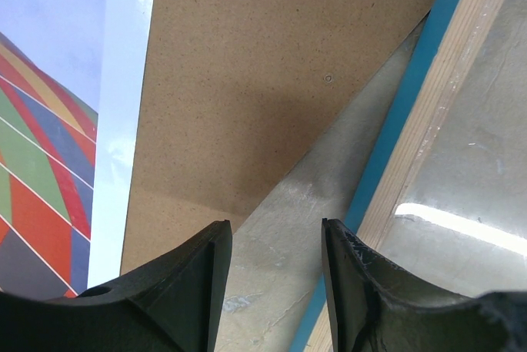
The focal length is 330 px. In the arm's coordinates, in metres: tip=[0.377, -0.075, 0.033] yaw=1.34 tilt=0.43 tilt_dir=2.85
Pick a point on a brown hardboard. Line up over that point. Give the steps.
Brown hardboard: at (268, 51)
Spot straight below the gripper: (277, 206)
Offset right in the image ≈ -0.003 m
Offset up in the image ≈ 0.073 m
Image right, in the arm's axes = (cos(yaw), sin(yaw)) = (cos(1.34), sin(1.34)) = (0.229, 0.973)
Image up, in the arm's axes = (-sin(yaw), cos(yaw)) = (-0.973, 0.229)
Move = offset right * image right + offset up * image up = -0.003 * (0.229, 0.973) + 0.073 * (-0.973, 0.229) = (-0.072, 0.014) m
Goal = tip + move = (0.377, -0.075) + (-0.072, 0.014) = (0.305, -0.061) m
Distance to move = sqrt((-0.072)^2 + 0.014^2) = 0.073 m
Lined up before the move (within 0.02 m)? 0.073 >= 0.02, so no
